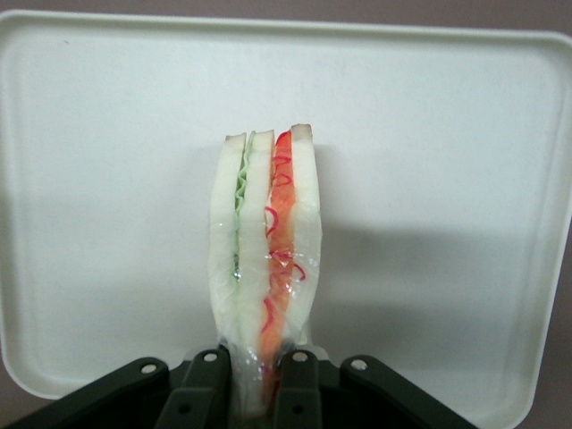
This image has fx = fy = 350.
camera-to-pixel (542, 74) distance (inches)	8.1
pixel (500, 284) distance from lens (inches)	9.1
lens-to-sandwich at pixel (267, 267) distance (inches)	5.4
